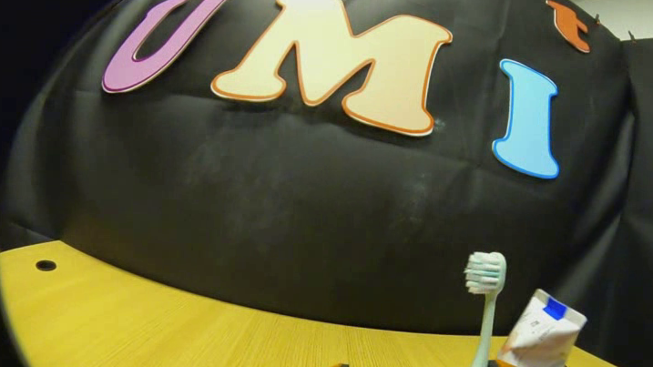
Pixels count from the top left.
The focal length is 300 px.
Work out how far point column 594, row 268 is from the camera's viewpoint. Give it in centimetres.
40.0 cm
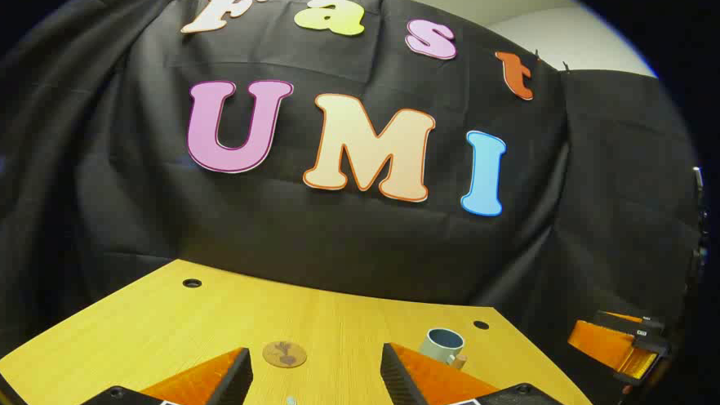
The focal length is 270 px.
Work out how far point column 187, row 348 is from the camera's viewpoint. Give it in centimetres.
31.2 cm
